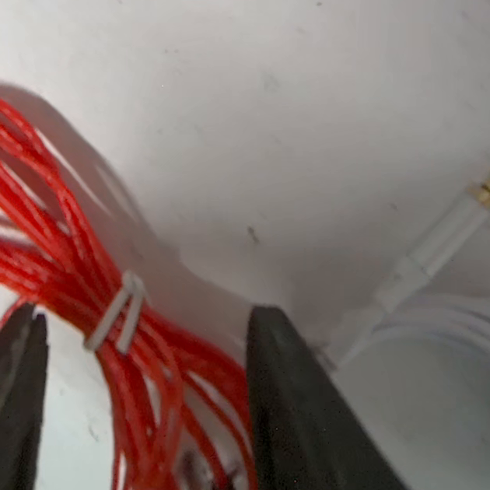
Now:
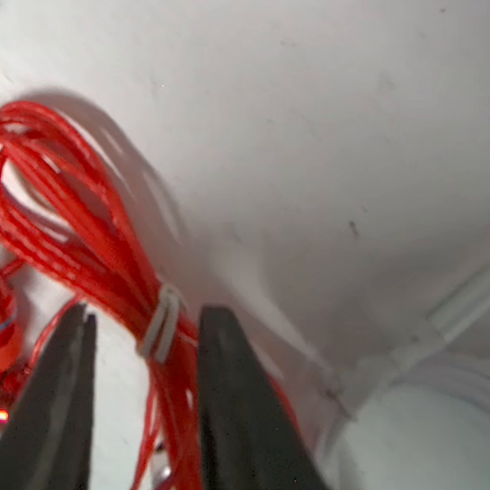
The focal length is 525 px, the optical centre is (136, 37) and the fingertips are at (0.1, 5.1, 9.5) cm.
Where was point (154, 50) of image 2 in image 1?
[40, 69]
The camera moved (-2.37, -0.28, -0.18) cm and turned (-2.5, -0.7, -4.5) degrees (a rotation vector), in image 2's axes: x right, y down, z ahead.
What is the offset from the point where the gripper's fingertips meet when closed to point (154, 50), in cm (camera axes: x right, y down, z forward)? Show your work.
In image 1: (40, 69)
Lens distortion: small
Without the rotation = (40, 69) rotated by (2.5, 0.7, 4.5) degrees = (45, 39)
Parallax in x = 45 - 154 = -109 px
Pixels from centre = 45 - 136 = -91 px
Depth = (focal length * move right - pixels from centre * move ahead) / parallax = (525 * (-2.37) - (-91) * (-0.18)) / (-109) = (-1244.25 - 16.38) / (-109) = -1260.63 / (-109) = 11.6 cm
Right of the camera = (x - centre x) * depth / focal length = (154 - 136) * 11.6 / 525 = 0.4 cm
Down from the camera = (y - centre y) * depth / focal length = (50 - 37) * 11.6 / 525 = 0.3 cm
Offset = (right, down, depth) - fingertips = (0.4, 0.3, 11.6) - (0.1, 5.1, 9.5) = (0.3, -4.8, 2.1) cm
Between the fingers? no
